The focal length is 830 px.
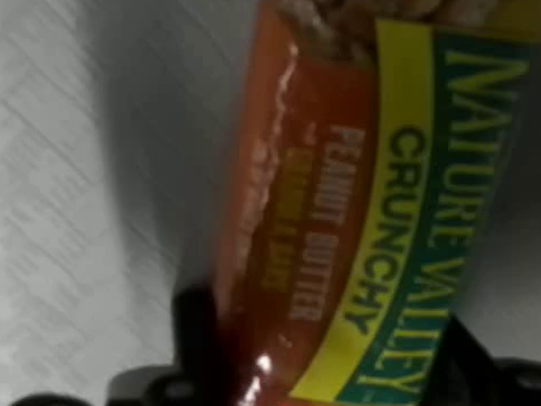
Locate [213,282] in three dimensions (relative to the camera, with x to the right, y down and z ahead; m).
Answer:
(-0.012, 0.016, 0.165)

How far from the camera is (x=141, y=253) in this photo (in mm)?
160

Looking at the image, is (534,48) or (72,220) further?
(72,220)

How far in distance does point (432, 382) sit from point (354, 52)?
0.064 meters

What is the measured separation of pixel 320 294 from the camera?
134 millimetres

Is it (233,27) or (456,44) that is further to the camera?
(233,27)

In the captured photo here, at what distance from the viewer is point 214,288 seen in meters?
0.149

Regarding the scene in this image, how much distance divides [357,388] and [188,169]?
0.162ft

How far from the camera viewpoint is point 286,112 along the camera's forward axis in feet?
0.405

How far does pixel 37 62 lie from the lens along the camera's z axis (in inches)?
5.56

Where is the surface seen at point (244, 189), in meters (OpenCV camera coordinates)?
(-0.004, -0.002, 0.134)

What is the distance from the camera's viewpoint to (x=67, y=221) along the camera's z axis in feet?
0.508

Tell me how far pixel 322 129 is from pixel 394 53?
0.56 inches

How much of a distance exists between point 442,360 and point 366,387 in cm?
1.5

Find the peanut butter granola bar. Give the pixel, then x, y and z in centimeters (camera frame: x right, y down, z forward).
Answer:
[364, 231], at (1.4, 0.5, 12.9)

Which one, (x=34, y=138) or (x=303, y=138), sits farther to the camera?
(x=34, y=138)

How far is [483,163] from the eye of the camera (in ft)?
0.416

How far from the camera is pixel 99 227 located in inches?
6.15
